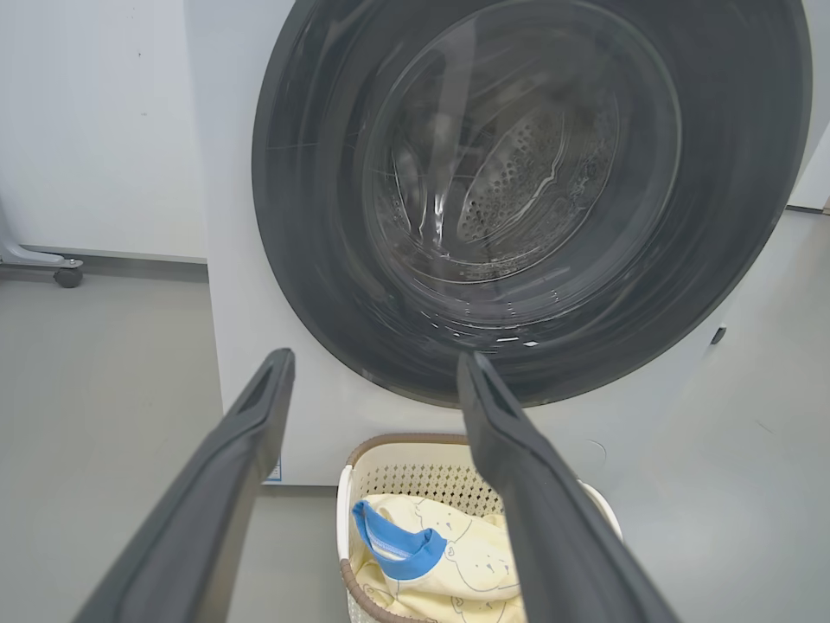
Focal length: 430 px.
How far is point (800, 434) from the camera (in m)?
0.82
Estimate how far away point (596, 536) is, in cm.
6.0
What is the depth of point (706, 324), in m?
0.48
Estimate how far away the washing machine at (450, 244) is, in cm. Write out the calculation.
Actual size ≈ 51.2 cm
Edges: (209, 244), (763, 244)
Size in pixels = 763 - 209 = 554 px
Distance from the camera = focal length · actual size / size in pixels = 430 · 51.2 / 554 = 39.7 cm
